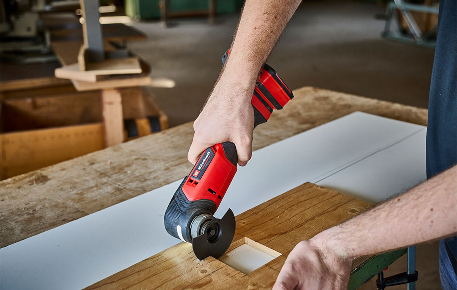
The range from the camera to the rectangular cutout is 99.2 centimetres.
